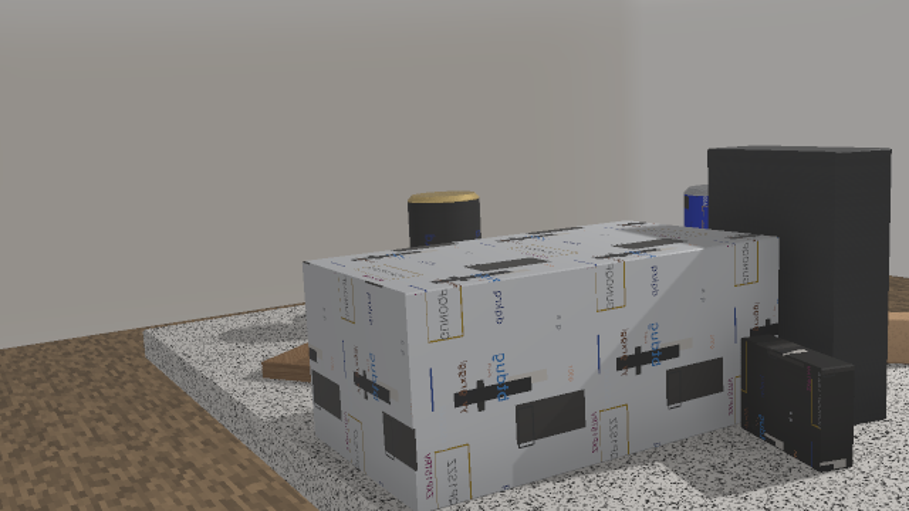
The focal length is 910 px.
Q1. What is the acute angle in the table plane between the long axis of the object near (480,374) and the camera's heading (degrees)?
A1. 61 deg

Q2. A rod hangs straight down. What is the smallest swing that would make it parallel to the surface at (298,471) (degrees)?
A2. 0 deg

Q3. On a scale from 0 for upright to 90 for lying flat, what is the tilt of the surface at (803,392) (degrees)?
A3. 0 deg

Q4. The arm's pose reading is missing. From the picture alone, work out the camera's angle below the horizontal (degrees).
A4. 9 deg

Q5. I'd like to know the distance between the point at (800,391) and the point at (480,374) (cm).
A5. 17.1 centimetres

